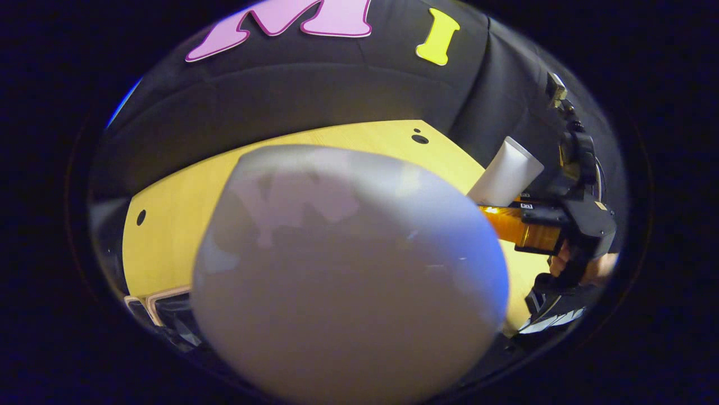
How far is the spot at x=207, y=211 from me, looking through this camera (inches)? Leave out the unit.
9.1

